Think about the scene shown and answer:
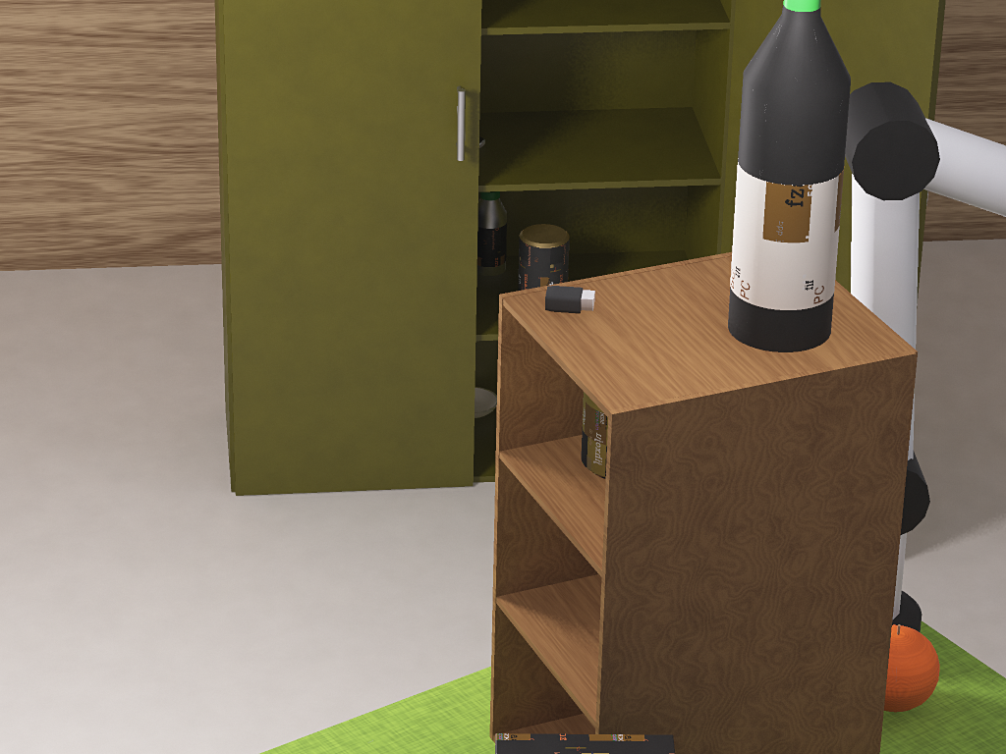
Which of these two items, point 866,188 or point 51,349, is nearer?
point 866,188

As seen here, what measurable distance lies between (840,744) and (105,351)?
2.437 metres

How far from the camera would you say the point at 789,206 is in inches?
101.21

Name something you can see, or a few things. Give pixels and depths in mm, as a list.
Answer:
- plug (569,299): 2682 mm

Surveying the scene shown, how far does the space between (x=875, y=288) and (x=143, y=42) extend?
2.448 meters

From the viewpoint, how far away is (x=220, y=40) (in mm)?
4305

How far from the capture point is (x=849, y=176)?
4307 millimetres

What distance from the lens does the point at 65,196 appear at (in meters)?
5.219

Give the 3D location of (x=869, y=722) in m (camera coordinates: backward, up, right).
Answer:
(-2.812, -0.310, 0.329)

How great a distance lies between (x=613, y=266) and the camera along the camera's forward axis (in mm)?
4774

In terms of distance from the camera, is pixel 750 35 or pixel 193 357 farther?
pixel 193 357

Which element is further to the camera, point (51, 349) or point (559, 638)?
point (51, 349)

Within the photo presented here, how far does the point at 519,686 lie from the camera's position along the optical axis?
2.920 meters

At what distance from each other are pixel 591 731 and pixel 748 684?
0.256m

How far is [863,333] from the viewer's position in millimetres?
2669

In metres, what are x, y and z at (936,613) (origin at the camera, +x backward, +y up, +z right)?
(-4.401, -0.331, 0.608)

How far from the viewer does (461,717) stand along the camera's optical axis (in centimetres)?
297.0

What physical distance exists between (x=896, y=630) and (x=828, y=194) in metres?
0.566
